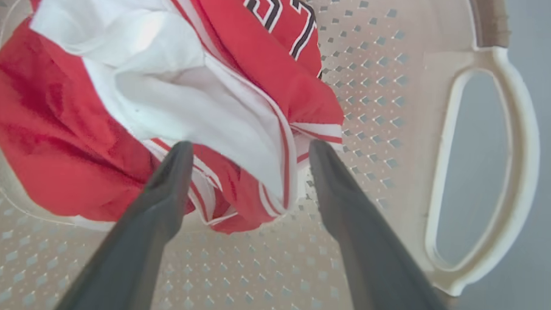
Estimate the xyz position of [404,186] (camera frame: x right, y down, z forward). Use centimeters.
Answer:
(7.9, 1.9, 19.0)

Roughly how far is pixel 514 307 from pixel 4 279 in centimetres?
55.5

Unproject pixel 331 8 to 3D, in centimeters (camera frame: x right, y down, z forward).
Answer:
(3.7, -9.8, 19.5)

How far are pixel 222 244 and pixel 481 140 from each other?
1.023 feet

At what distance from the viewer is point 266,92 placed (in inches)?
6.30

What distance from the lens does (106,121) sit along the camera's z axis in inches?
6.08

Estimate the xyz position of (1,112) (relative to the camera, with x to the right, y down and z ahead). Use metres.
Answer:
(-0.145, -0.022, 0.146)

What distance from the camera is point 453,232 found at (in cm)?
36.3

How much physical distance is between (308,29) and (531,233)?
41.0cm

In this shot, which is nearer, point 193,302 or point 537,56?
point 193,302

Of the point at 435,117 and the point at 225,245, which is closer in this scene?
the point at 435,117

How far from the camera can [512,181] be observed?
138mm

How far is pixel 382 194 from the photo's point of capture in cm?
20.4

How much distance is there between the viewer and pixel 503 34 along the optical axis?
0.445 ft

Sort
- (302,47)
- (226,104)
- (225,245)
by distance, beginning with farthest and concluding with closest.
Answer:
1. (225,245)
2. (302,47)
3. (226,104)

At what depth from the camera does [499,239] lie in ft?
0.460

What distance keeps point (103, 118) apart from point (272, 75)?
9.4cm

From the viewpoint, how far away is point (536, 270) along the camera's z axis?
0.412 meters

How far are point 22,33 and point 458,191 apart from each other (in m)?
0.419

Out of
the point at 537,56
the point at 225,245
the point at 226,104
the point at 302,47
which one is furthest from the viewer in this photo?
the point at 537,56

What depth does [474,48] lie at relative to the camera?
5.86 inches

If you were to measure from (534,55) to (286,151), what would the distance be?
1.241 feet

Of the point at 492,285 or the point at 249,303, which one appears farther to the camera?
the point at 492,285
